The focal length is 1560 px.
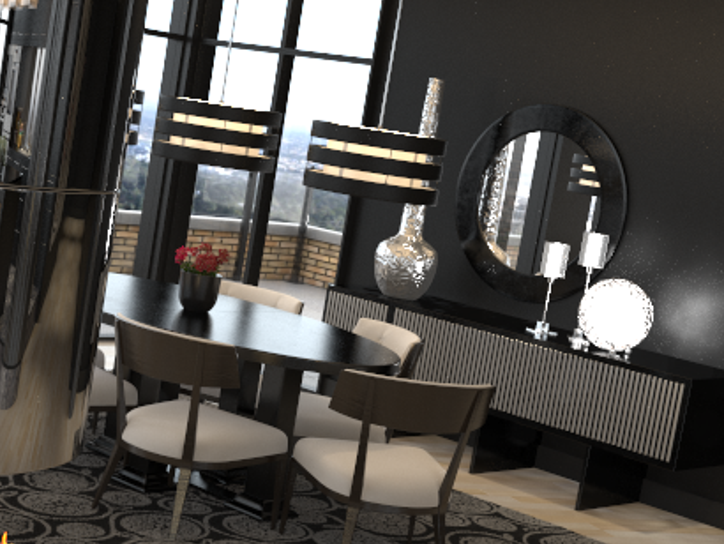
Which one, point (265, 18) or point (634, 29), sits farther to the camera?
point (265, 18)

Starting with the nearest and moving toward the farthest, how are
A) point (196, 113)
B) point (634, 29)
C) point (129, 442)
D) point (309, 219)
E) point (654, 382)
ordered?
1. point (129, 442)
2. point (196, 113)
3. point (654, 382)
4. point (634, 29)
5. point (309, 219)

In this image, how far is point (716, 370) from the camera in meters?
7.83

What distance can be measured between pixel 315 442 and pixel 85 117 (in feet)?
10.5

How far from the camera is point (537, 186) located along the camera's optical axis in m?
8.58

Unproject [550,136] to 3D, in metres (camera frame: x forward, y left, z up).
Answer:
(8.54, -1.00, 0.72)

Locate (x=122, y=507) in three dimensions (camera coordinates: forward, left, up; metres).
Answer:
(6.24, 0.97, -0.96)

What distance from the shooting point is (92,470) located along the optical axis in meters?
6.72

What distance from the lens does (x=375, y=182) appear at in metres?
5.96

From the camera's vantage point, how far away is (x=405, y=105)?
30.1 ft

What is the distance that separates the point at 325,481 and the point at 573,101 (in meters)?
3.32

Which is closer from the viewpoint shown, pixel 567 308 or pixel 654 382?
pixel 654 382

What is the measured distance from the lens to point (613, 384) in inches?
299

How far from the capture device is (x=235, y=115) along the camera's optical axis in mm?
6524

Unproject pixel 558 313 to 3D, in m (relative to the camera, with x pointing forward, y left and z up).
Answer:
(8.50, -1.04, -0.22)

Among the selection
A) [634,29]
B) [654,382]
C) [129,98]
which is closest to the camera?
[129,98]

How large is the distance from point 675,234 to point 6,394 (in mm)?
5512

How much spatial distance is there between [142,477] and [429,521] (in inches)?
50.9

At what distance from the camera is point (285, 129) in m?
9.76

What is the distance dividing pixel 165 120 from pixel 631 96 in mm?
2776

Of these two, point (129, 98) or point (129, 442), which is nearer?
point (129, 98)

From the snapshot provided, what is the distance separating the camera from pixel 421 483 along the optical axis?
5927 mm

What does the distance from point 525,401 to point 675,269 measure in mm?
1024
